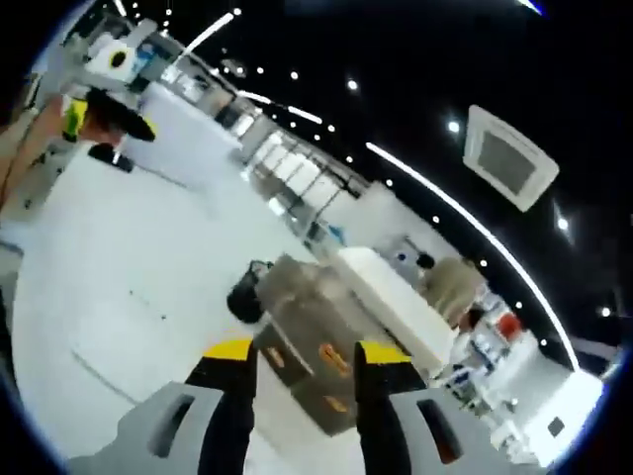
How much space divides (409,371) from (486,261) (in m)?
5.269

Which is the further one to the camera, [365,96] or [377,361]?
[365,96]

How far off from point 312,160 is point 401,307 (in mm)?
5464

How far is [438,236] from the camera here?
4.445 metres

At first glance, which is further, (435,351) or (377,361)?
(435,351)

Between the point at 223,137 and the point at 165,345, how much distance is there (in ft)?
2.030

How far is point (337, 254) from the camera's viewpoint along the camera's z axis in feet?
0.954

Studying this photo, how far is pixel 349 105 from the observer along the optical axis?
3066mm

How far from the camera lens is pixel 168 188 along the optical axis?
52.9 cm

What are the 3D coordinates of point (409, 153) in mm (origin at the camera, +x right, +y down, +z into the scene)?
(1701, -1566, 3068)

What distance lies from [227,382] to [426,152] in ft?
11.439

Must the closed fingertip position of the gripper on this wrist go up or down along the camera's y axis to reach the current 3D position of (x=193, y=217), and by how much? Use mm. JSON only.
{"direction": "up", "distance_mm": 135}

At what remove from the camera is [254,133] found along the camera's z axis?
4992 mm

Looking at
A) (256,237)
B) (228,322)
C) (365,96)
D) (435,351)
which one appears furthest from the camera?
(365,96)

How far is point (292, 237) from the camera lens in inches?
47.20

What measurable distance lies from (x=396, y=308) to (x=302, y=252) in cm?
85.2

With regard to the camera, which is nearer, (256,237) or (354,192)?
(256,237)

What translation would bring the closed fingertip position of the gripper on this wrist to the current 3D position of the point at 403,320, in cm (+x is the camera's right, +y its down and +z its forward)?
(10.2, 3.6, 10.0)

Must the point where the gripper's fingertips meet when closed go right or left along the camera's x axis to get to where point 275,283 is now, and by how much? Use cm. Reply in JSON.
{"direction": "left", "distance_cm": 4.7}

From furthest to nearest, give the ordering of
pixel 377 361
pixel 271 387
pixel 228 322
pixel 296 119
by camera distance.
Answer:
pixel 296 119, pixel 228 322, pixel 271 387, pixel 377 361

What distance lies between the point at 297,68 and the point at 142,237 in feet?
13.794

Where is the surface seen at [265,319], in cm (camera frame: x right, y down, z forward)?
(-9.7, 15.9, 42.6)

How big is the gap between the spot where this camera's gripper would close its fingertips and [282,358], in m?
0.219

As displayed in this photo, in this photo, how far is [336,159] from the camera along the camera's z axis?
5193 millimetres

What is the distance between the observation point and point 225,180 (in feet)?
3.604

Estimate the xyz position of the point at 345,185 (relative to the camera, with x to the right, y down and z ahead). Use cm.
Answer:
(93.3, -159.6, 541.3)

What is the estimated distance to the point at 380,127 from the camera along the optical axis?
305.6 centimetres
